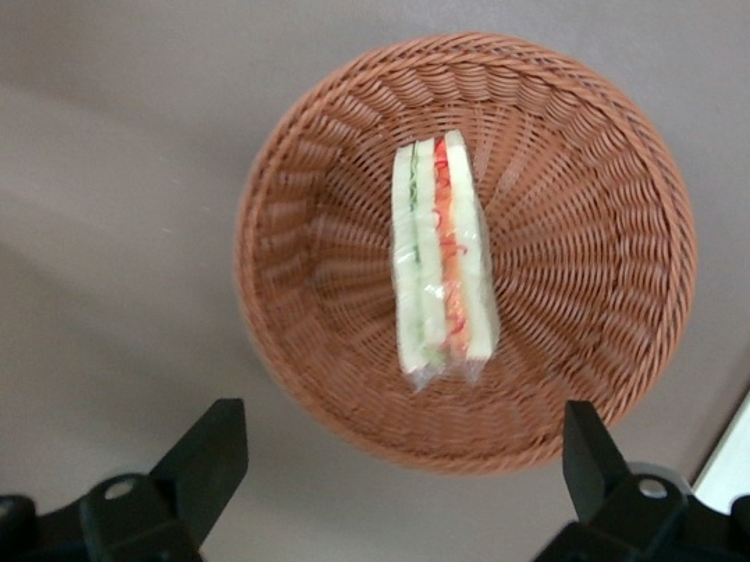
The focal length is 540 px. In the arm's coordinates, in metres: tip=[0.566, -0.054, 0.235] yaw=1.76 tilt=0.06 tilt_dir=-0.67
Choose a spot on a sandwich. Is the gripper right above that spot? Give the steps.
Sandwich: at (444, 258)
Going straight down, the gripper lands at: (435, 287)
Error right in the image ≈ 0.004 m
Error up in the image ≈ 0.011 m
Image right, in the arm's axes = (cos(yaw), sin(yaw)) = (cos(1.76), sin(1.76)) = (-0.188, 0.982)
Image up, in the arm's axes = (-sin(yaw), cos(yaw)) = (-0.982, -0.188)
Move = error right × image right + error up × image up = 0.004 × (-0.188, 0.982) + 0.011 × (-0.982, -0.188) = (-0.012, 0.002) m
New position = tip + move = (0.566, -0.054) + (-0.012, 0.002) = (0.554, -0.052) m
Length of the move = √((-0.012)² + 0.002²) = 0.012 m
Lined up (within 0.02 m)? 0.012 < 0.02, so yes
